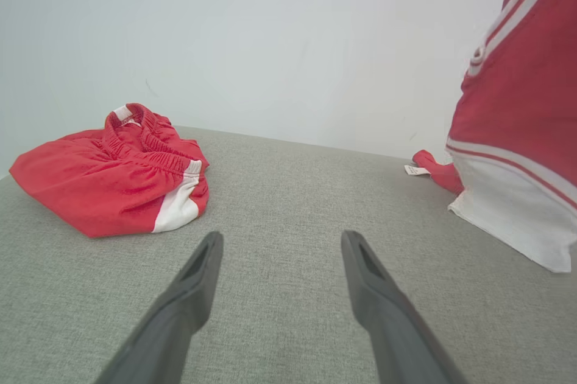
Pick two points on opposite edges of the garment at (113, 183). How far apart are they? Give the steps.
Actual span ≈ 15.8 cm
Opposite edges: (54, 212), (197, 144)
Apparent span = sqrt((197 - 54)^2 + (212 - 144)^2) = 158 px
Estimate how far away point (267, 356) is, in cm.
18.6
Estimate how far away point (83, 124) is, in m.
0.669
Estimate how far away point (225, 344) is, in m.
0.188
